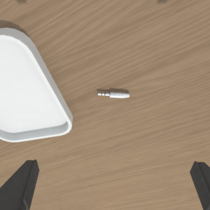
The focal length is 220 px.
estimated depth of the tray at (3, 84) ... 235 millimetres
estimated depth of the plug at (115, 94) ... 243 millimetres
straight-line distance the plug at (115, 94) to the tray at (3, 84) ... 122 millimetres
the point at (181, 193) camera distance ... 453 millimetres
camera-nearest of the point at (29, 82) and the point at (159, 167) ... The point at (29, 82)
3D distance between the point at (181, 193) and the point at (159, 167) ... 125 millimetres
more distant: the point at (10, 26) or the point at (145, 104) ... The point at (145, 104)
